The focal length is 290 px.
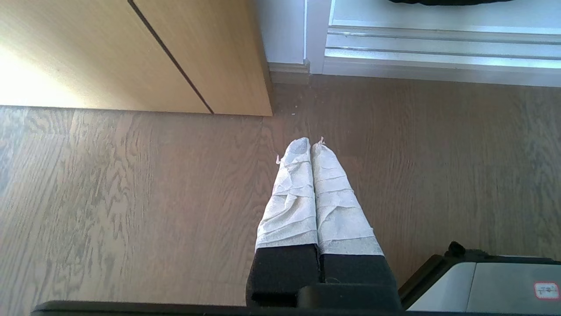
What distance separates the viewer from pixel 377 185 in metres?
0.701

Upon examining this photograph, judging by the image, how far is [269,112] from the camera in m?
0.710

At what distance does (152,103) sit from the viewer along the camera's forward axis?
0.694 m

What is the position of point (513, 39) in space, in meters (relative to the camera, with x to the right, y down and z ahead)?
(0.571, -0.302, 0.698)

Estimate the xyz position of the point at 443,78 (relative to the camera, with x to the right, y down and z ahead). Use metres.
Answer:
(0.428, -0.219, 0.747)

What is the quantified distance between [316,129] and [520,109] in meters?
0.527

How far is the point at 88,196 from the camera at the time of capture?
0.729 meters

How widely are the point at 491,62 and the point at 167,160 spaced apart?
83.9 cm

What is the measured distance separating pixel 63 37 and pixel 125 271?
0.518 metres

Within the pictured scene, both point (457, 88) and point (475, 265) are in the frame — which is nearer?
point (475, 265)

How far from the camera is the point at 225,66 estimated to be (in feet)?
1.692

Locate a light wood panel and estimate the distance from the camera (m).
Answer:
[131,52], 0.487 m

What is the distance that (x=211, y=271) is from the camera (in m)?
0.676

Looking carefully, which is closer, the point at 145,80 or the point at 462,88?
the point at 145,80

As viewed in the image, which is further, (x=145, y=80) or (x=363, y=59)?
(x=363, y=59)

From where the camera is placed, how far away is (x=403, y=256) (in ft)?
2.172

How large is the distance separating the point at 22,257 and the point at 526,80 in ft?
4.405

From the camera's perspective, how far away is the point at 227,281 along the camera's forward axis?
669 millimetres
